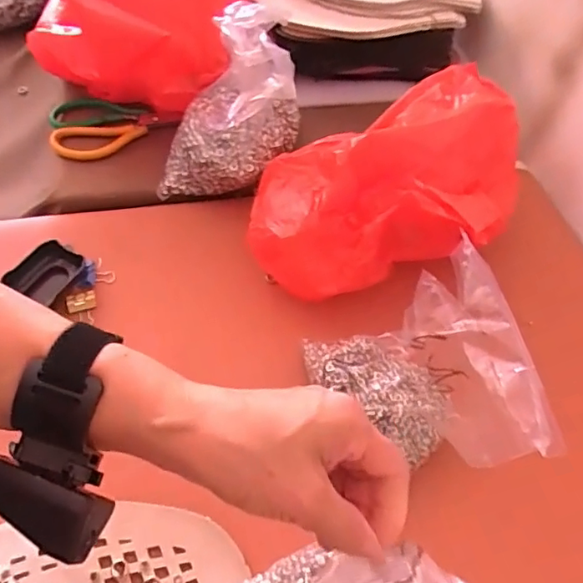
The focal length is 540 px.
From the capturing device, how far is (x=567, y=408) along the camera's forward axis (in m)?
0.556

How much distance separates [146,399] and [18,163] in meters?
0.588

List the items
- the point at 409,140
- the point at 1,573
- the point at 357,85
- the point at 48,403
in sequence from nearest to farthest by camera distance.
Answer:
the point at 48,403, the point at 1,573, the point at 409,140, the point at 357,85

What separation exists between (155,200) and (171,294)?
0.389 ft

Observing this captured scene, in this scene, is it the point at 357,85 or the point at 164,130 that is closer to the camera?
the point at 164,130

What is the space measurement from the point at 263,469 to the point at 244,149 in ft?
1.254

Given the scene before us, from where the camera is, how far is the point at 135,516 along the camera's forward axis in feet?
1.313

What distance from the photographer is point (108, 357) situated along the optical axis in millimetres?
241

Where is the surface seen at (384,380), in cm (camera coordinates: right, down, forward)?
(7.1, 6.8, 43.3)

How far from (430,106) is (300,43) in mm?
207

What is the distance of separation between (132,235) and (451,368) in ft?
1.209

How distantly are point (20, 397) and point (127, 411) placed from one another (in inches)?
1.89

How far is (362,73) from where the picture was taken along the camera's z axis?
28.70 inches

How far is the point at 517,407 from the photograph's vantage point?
0.362 metres

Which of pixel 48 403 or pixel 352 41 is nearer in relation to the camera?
pixel 48 403

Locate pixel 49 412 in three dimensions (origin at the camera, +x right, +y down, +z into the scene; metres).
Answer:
(-0.107, 0.053, 0.232)

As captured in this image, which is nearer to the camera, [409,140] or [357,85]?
[409,140]

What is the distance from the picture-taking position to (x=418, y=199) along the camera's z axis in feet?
1.500

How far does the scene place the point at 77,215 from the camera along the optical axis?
564 mm

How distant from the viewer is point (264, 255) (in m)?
0.502

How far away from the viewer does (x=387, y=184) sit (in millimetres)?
495

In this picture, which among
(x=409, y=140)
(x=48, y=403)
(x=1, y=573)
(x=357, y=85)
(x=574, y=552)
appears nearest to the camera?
(x=48, y=403)

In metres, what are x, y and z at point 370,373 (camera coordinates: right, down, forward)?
(0.060, 0.063, 0.433)
